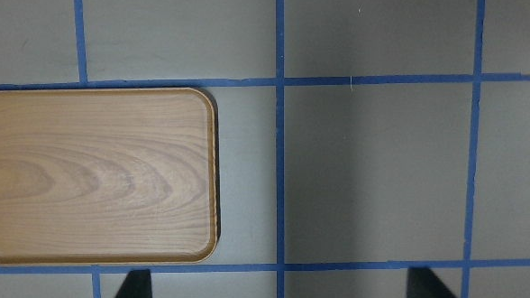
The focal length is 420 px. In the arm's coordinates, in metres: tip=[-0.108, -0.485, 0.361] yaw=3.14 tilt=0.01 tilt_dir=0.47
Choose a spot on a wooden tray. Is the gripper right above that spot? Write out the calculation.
Wooden tray: at (86, 176)
Spot straight below the gripper: (258, 141)
Offset right in the picture: about -0.218 m
Offset up in the picture: about -0.043 m
Picture right, in the arm's axes = (cos(yaw), sin(yaw)) = (cos(3.14), sin(3.14)) = (-1.000, 0.002)
Picture up, in the arm's axes = (-sin(yaw), cos(yaw)) = (-0.002, -1.000)
Move = offset right * picture right + offset up * picture up = -0.218 * (-1.000, 0.002) + (-0.043) * (-0.002, -1.000) = (0.218, 0.043) m
Goal = tip + move = (-0.108, -0.485) + (0.218, 0.043) = (0.110, -0.442) m
Distance to move = sqrt(0.218^2 + 0.043^2) = 0.222 m
Lined up (within 0.02 m)? 0.222 >= 0.02, so no
